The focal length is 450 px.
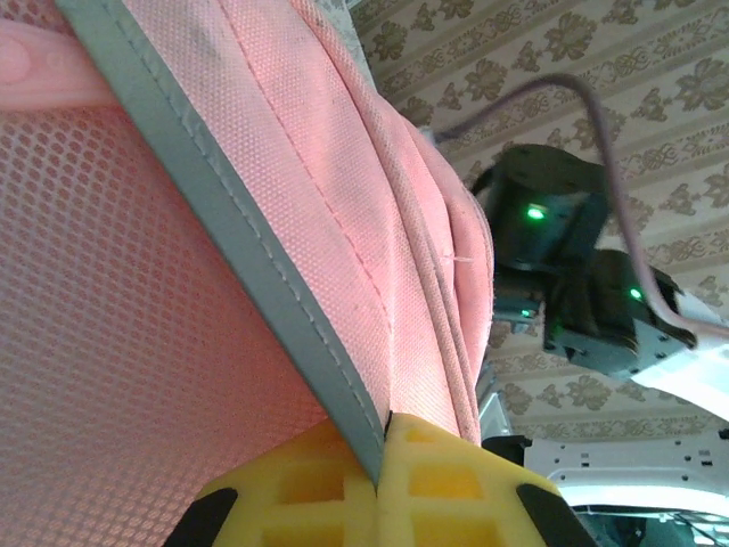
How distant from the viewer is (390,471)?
68 millimetres

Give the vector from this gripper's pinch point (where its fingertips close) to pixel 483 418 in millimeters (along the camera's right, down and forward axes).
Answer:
(198, 216, 674)

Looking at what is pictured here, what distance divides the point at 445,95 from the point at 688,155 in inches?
14.93

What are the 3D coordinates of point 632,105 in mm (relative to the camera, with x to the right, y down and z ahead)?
(383, -245, 636)

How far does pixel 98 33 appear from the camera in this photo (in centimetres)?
6.8

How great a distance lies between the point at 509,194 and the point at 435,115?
58.6cm

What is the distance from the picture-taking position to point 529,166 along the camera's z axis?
26.2 cm

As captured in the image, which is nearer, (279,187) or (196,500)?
(196,500)

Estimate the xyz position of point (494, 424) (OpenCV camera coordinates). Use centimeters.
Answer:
(22.9, 27.2, 80.2)

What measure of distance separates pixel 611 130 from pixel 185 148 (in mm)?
735

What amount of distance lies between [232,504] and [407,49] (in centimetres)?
84.9

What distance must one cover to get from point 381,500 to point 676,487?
18.63 inches

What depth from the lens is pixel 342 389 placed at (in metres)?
0.070

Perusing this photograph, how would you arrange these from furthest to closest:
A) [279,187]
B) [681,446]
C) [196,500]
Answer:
[681,446]
[279,187]
[196,500]

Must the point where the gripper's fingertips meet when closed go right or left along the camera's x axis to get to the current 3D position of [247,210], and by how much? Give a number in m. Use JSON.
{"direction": "left", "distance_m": 0.021}

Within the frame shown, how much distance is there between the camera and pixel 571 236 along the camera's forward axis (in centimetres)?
26.7

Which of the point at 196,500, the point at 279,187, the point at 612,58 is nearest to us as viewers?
the point at 196,500

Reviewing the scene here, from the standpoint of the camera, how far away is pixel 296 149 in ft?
0.313

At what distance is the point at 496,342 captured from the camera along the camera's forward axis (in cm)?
83.5

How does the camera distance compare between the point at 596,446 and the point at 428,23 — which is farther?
the point at 428,23

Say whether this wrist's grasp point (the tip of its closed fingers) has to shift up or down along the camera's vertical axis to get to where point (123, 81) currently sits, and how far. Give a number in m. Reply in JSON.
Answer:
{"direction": "up", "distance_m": 0.064}

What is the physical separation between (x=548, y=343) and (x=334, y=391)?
266 millimetres

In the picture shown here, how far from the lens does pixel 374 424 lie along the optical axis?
0.073 meters

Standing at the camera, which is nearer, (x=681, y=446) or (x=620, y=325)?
(x=620, y=325)

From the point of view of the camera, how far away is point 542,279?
29.6 cm

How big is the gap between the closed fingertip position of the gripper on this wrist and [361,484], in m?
0.029

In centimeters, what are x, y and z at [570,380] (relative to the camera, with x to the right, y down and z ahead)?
(35.6, 18.7, 77.8)
